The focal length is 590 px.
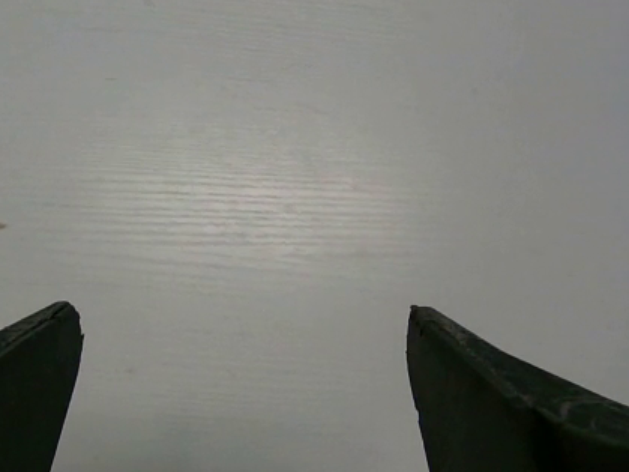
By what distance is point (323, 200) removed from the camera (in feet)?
1.11

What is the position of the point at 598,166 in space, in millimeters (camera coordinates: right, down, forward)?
(172, -42, 374)

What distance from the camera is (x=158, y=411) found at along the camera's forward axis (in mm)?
304

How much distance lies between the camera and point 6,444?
10.3cm

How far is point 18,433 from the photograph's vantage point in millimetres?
108

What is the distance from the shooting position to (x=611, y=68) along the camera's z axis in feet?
1.27

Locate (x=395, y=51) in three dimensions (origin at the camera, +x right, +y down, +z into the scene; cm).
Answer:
(4.8, -11.0, 36.0)

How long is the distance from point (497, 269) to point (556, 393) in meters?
0.27

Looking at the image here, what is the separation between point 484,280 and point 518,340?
40mm

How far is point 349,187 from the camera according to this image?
0.34m

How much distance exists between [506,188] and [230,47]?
0.598ft

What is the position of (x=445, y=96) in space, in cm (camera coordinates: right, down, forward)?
(7.7, -8.3, 36.2)

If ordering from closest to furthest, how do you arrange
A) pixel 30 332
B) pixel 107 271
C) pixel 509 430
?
pixel 509 430, pixel 30 332, pixel 107 271

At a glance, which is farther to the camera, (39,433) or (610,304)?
(610,304)

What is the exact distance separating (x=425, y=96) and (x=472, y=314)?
0.429 ft

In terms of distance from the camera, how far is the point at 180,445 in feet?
1.00

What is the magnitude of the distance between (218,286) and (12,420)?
0.705ft

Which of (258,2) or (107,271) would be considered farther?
(258,2)

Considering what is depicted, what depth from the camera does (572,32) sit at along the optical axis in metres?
0.39

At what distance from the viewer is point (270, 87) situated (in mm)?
342

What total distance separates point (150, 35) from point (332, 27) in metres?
0.11

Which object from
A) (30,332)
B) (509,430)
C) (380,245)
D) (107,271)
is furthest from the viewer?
(380,245)

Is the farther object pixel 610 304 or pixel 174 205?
pixel 610 304
